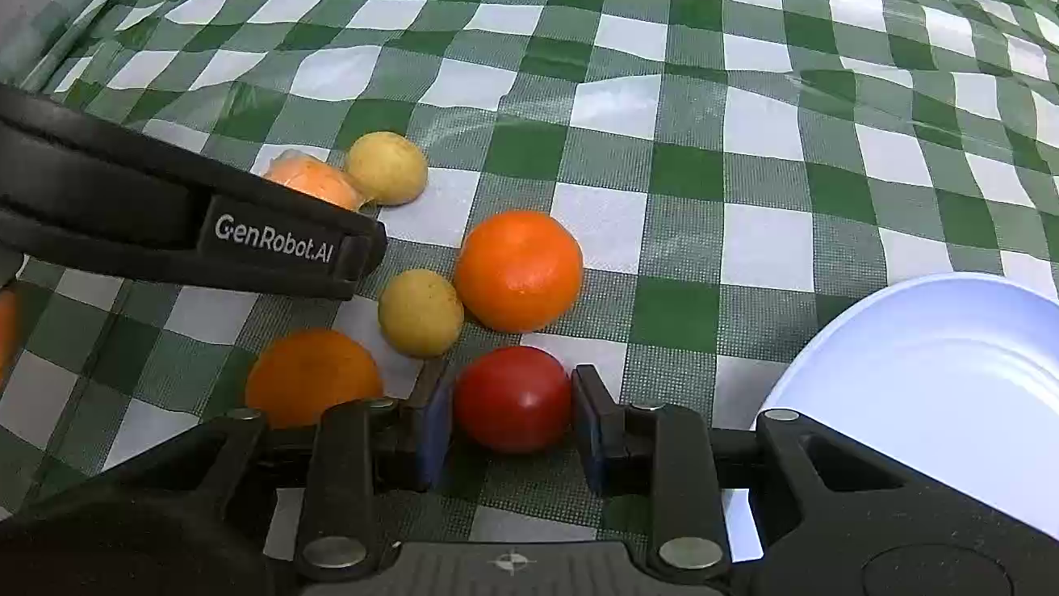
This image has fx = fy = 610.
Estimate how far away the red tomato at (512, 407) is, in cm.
14.1
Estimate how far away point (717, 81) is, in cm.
23.7
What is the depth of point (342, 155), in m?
0.226
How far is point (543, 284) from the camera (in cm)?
17.0
